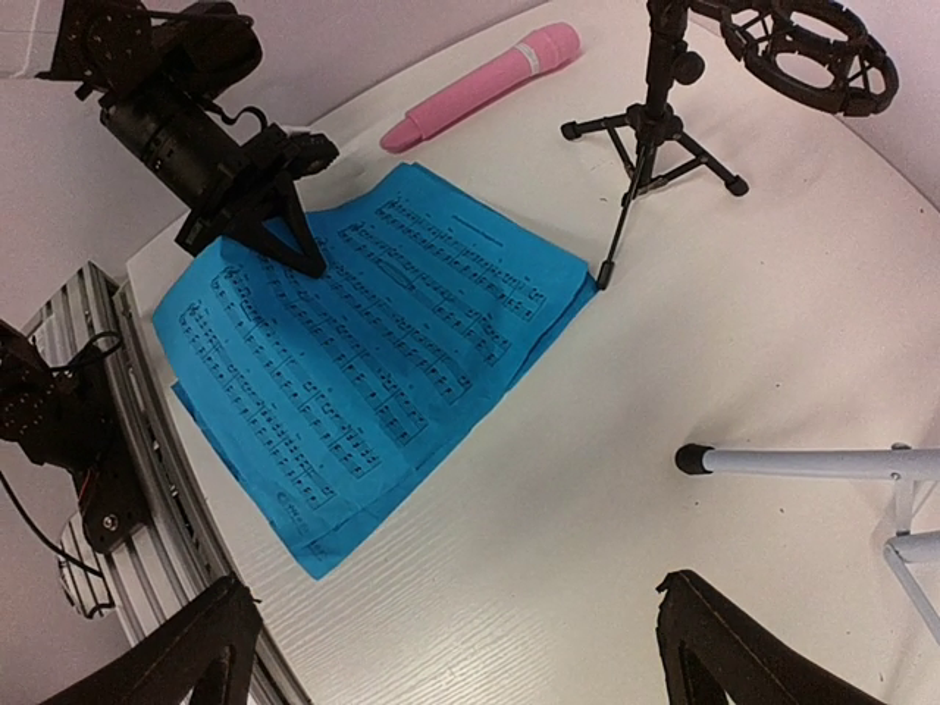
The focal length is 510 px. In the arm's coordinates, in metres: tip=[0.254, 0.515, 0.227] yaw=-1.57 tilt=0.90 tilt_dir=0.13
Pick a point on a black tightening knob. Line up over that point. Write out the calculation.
Black tightening knob: at (691, 65)
Spot straight below the gripper: (514, 582)
Error right in the image ≈ 0.129 m
Error up in the image ≈ 0.257 m
Image right, in the arm's axes = (cos(yaw), sin(yaw)) = (cos(-1.57), sin(-1.57)) = (0.001, -1.000)
Image up, in the arm's axes = (-sin(yaw), cos(yaw)) = (1.000, 0.001)
Move = error right * image right + error up * image up = 0.129 * (0.001, -1.000) + 0.257 * (1.000, 0.001) = (0.257, -0.129) m
Target = tip + move = (0.254, 0.515) + (0.257, -0.129) = (0.511, 0.386) m
Length of the move = sqrt(0.257^2 + (-0.129)^2) = 0.288 m
Lined up to begin with (within 0.02 m)? 0.288 >= 0.02, so no
